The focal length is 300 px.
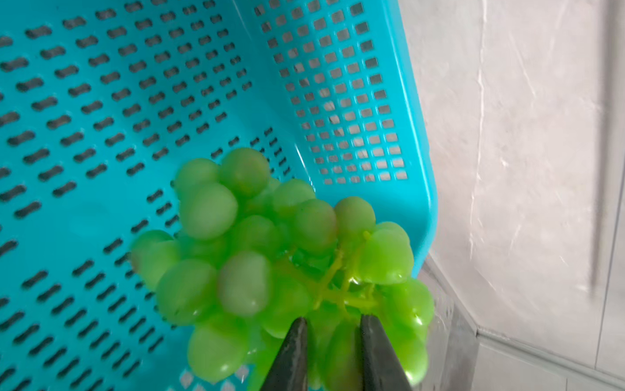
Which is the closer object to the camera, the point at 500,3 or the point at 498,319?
the point at 500,3

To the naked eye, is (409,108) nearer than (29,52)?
No

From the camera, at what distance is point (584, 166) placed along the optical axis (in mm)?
226

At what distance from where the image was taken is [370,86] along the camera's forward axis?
19.8 centimetres

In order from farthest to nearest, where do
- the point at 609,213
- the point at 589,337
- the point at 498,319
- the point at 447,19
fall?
the point at 498,319 > the point at 589,337 > the point at 609,213 > the point at 447,19

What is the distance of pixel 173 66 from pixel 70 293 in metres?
0.12

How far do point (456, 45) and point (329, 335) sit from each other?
0.21m

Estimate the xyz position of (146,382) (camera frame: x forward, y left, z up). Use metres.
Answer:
(0.192, 0.096, -0.102)

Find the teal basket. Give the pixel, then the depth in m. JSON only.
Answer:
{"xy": [410, 135], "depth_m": 0.205}

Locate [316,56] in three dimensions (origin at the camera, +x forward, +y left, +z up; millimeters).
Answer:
(202, -3, 92)

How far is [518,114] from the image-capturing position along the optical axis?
22.0cm

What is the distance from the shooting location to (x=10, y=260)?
0.483 feet

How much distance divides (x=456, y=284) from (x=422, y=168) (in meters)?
0.47

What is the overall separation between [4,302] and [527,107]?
328 millimetres

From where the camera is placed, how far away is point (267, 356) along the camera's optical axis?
0.10 m

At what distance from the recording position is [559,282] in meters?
0.40

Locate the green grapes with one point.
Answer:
(280, 266)

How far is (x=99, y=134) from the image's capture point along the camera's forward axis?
16.1 cm

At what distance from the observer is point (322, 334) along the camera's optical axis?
9.1 cm
